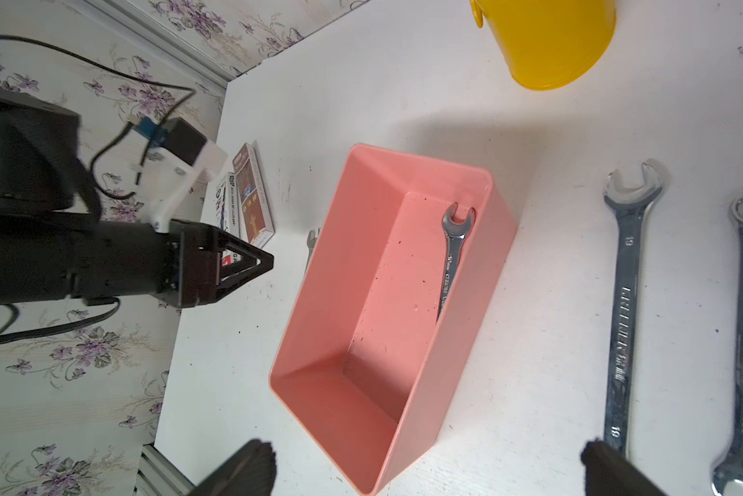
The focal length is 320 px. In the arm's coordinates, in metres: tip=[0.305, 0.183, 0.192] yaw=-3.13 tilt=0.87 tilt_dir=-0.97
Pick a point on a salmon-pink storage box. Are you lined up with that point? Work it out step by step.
Salmon-pink storage box: pixel (370, 364)
Spot straight below the gripper: (553, 394)
Error right in the picture ≈ -0.186 m
Error up in the picture ≈ 0.015 m
Picture right, in the arm's axes = (cos(yaw), sin(yaw)) = (cos(-3.13), sin(-3.13)) = (-1.000, -0.012)
Picture up, in the arm's axes = (-sin(yaw), cos(yaw)) = (0.012, -1.000)
Move = error right · picture right + error up · picture up = -0.186 · (-1.000, -0.012) + 0.015 · (0.012, -1.000) = (0.186, -0.013) m
Goal = tip + move = (0.305, 0.183) + (0.186, -0.013) = (0.491, 0.170) m
Distance to move = √(0.186² + (-0.013)²) = 0.186 m
Lined up (within 0.02 m)? 0.186 ≥ 0.02, so no
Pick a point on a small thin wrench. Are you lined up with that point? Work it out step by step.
Small thin wrench: pixel (629, 202)
Spot straight below the gripper: (553, 394)
Error right in the picture ≈ 0.065 m
Error up in the picture ≈ 0.131 m
Picture right, in the arm's axes = (cos(yaw), sin(yaw)) = (cos(-3.13), sin(-3.13)) = (-1.000, -0.012)
Picture up, in the arm's axes = (-sin(yaw), cos(yaw)) = (0.012, -1.000)
Move = error right · picture right + error up · picture up = 0.065 · (-1.000, -0.012) + 0.131 · (0.012, -1.000) = (-0.063, -0.132) m
Goal = tip + move = (0.305, 0.183) + (-0.063, -0.132) = (0.242, 0.051) m
Distance to move = √((-0.063)² + (-0.132)²) = 0.146 m
Lined up (within 0.02 m)? 0.146 ≥ 0.02, so no
